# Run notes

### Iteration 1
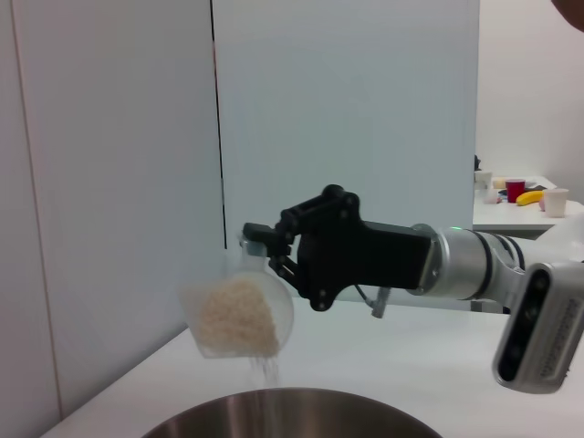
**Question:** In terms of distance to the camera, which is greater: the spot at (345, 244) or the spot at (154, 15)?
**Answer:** the spot at (154, 15)


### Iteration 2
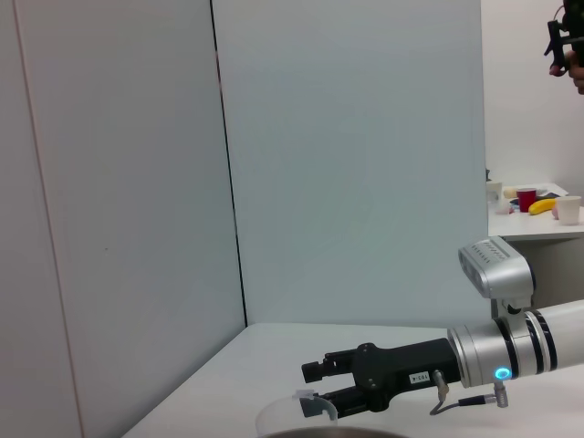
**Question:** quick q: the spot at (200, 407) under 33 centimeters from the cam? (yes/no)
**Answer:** no

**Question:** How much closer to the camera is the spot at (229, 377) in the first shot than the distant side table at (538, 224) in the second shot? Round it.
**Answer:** 112 centimeters

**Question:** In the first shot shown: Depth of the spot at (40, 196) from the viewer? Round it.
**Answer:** approximately 56 centimeters

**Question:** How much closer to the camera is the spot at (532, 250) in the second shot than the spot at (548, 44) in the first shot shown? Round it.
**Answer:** 69 centimeters

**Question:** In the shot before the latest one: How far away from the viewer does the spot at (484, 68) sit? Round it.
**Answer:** approximately 254 centimeters

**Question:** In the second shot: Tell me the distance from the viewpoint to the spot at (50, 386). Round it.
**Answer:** approximately 55 centimeters

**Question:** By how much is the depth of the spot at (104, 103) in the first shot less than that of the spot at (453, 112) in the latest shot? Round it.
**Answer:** 17 centimeters

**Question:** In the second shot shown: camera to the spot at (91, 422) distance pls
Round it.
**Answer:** approximately 60 centimeters

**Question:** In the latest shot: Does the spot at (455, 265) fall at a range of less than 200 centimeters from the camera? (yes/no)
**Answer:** yes

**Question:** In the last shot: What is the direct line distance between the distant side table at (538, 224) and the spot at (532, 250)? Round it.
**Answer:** approximately 10 centimeters

